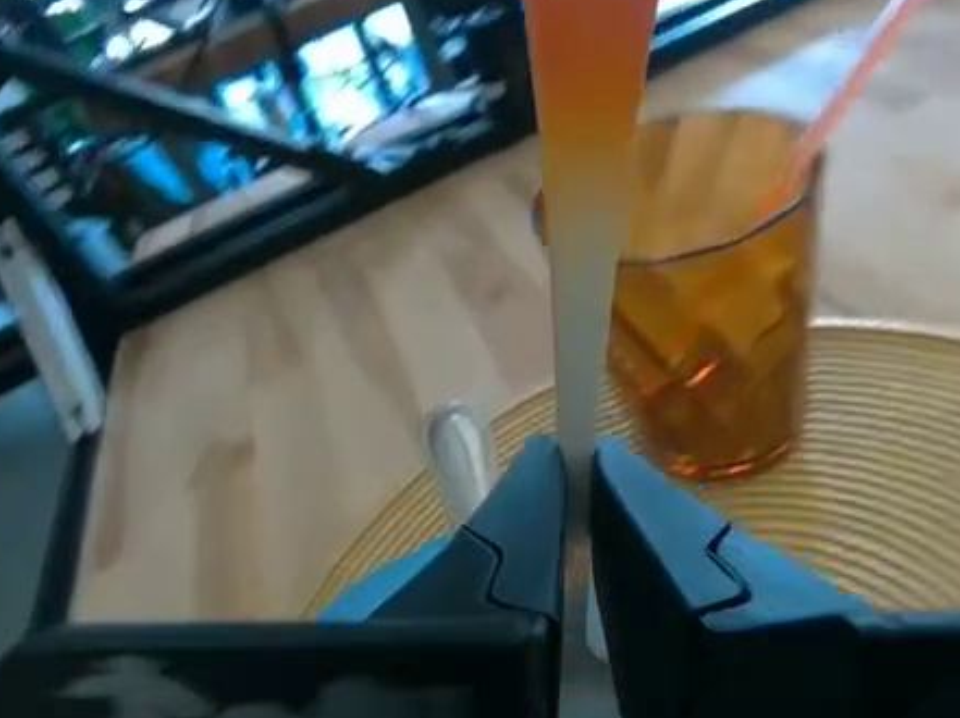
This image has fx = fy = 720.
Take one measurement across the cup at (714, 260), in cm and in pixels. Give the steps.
Real size ≈ 12.8 cm
Endpoints: (697, 480), (726, 111)
Size in pixels = √((726 − 697)² + (480 − 111)²) = 370 px
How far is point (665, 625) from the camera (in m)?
0.070
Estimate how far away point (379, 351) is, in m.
0.397
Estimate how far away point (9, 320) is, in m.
0.524
